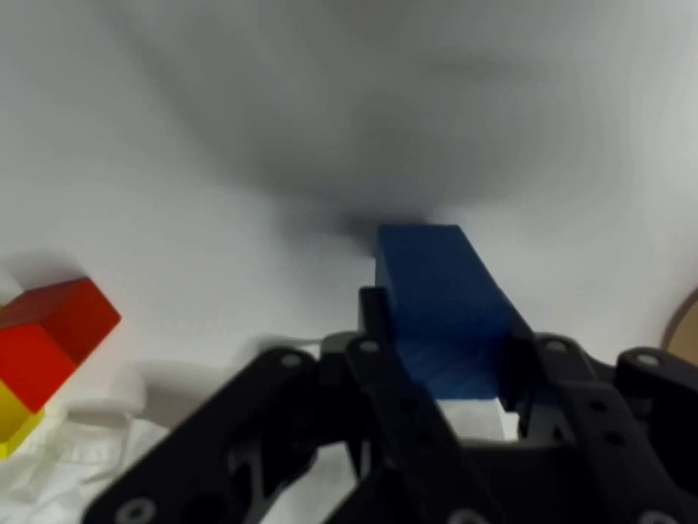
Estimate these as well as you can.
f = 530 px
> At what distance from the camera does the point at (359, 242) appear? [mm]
Around 210 millimetres.
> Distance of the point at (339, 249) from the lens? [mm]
Around 211 millimetres.
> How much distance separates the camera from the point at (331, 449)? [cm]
Around 22.0 centimetres.
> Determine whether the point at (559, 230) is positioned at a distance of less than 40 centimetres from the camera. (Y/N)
Y.
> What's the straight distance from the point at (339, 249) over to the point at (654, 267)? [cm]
Around 12.1 centimetres.
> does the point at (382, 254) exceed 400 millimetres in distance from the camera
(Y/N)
N.
